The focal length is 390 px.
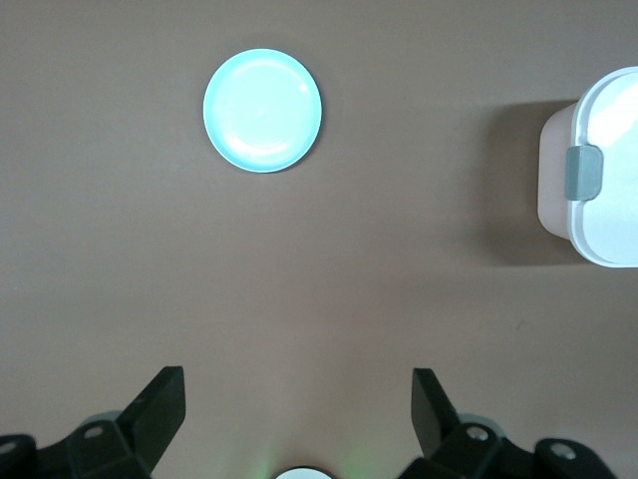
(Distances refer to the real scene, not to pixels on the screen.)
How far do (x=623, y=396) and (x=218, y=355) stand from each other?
0.708 meters

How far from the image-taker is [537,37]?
58.2cm

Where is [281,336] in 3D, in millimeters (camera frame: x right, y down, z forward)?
(-71, 162, 672)

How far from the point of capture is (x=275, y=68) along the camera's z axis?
59.8 cm

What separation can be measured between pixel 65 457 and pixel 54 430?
2.670 ft

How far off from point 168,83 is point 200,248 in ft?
0.891

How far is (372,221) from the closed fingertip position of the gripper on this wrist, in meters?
0.490

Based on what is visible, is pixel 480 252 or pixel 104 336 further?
pixel 104 336

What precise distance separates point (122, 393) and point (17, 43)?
2.011ft

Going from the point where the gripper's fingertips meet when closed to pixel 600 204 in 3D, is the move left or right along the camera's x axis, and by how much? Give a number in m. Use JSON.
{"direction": "right", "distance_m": 0.349}

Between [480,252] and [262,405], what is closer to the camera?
[480,252]

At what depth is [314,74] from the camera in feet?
1.982

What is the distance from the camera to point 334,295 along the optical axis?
0.657m

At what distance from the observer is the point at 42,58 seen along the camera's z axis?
61.7cm

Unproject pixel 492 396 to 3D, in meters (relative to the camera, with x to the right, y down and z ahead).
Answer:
(0.300, 0.268, 0.673)

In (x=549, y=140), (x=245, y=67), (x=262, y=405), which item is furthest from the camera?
(x=262, y=405)

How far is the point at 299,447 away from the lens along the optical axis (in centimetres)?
70.3

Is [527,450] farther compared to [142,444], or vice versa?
[527,450]

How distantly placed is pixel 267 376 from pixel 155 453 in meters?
0.587

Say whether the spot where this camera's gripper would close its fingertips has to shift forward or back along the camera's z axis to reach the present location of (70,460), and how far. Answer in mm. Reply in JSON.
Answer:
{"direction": "back", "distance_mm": 69}

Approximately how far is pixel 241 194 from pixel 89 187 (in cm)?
26.0

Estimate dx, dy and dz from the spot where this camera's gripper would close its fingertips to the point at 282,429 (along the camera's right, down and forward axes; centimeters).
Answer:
(-6.2, 27.5, 53.5)

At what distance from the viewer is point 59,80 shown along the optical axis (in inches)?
24.45

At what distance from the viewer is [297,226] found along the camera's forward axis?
0.641 metres

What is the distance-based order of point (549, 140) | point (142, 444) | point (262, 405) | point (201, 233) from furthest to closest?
point (262, 405)
point (201, 233)
point (549, 140)
point (142, 444)

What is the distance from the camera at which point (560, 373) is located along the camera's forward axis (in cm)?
66.2

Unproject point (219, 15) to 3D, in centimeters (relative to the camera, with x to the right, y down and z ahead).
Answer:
(-15.9, -35.5, 59.7)
